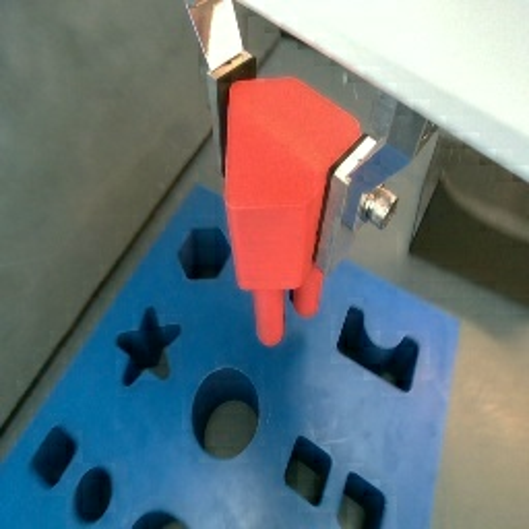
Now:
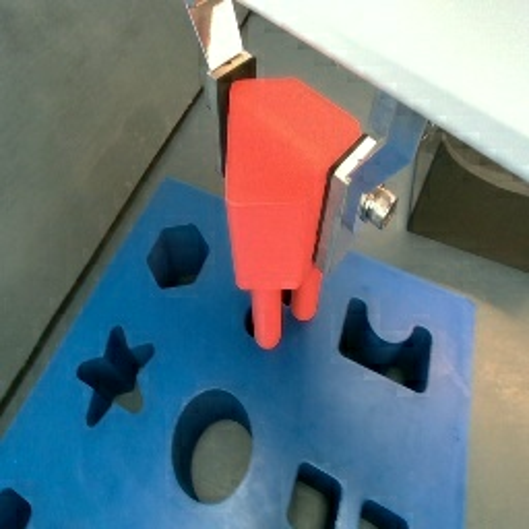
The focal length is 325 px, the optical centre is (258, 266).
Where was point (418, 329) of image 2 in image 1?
[407, 338]
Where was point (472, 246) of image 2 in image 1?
[467, 274]
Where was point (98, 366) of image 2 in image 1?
[132, 338]
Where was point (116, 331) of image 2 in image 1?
[150, 311]
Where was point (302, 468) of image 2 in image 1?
[299, 440]
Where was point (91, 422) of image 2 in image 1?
[126, 383]
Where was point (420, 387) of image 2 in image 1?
[406, 387]
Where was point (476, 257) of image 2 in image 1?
[471, 284]
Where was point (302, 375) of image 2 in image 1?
[305, 365]
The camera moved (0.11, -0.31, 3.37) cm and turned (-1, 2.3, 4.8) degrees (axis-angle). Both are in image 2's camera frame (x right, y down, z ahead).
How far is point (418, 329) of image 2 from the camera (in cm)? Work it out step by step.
Same point in image 1: (407, 338)
Lens distortion: small, but non-square pixels can throw off triangulation
Depth by eye ≈ 19.1 cm
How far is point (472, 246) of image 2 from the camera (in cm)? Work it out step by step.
Same point in image 1: (467, 274)
Lens distortion: small
Corrected for the turn = (467, 274) rotated by (1, -2.3, -4.8) degrees = (449, 252)
Parallax in x = 449 - 472 = -23 px
Pixels from centre = 449 - 258 = 191 px
Depth = (focal length · move right - pixels from centre · move ahead) / parallax = (325 · 0.11 - 191 · 3.37) / (-23) = (35.75 - 643.67) / (-23) = -607.92 / (-23) = 26.4 cm
